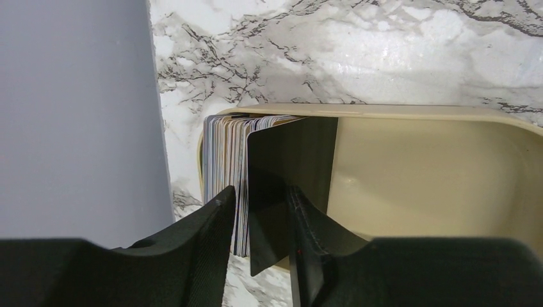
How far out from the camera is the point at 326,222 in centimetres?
9.3

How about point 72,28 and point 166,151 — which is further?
point 166,151

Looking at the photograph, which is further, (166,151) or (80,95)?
(166,151)

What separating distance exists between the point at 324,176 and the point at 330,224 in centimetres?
8.7

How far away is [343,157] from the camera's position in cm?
17.8

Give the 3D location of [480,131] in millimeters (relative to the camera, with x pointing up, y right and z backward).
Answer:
(13, 104, -138)

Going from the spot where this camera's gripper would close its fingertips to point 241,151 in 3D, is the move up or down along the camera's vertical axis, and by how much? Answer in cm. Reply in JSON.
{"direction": "up", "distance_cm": 2.1}

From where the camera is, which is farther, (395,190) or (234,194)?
(395,190)

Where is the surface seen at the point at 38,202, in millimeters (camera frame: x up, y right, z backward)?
(-36, -187, -217)

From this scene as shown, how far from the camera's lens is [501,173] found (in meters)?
0.139

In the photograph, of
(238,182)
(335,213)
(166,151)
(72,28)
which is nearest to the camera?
(238,182)

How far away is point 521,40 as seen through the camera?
0.125 meters

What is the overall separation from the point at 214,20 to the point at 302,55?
7.5 centimetres

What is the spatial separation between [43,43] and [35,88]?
3.4 centimetres

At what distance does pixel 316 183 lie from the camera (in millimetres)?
171

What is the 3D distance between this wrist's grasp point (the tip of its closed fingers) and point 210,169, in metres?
0.029

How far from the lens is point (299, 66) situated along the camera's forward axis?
7.07 inches

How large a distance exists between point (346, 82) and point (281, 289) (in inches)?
7.05

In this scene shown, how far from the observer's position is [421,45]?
0.144 meters

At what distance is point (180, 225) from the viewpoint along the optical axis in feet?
0.298

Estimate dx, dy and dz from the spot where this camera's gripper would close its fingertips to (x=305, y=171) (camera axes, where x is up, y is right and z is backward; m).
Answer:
(0.010, 0.025, -0.008)

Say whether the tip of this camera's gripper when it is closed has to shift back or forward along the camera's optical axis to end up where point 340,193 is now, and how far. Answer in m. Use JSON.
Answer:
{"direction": "forward", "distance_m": 0.036}

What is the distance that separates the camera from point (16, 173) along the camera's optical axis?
203 mm

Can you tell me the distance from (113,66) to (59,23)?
0.048 metres

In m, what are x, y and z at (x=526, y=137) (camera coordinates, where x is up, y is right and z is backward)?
(0.009, 0.118, -0.128)

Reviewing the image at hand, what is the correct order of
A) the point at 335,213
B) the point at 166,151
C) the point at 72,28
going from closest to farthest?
1. the point at 335,213
2. the point at 72,28
3. the point at 166,151

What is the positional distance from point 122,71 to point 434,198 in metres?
0.273
